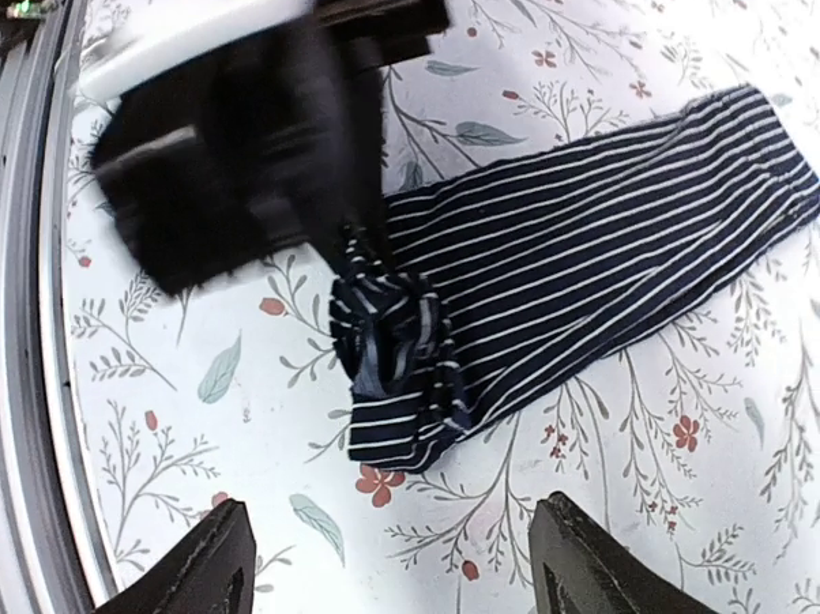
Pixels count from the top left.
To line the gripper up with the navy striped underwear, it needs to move 6.2 centimetres right.
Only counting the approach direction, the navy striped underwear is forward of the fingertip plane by 10.1 centimetres.
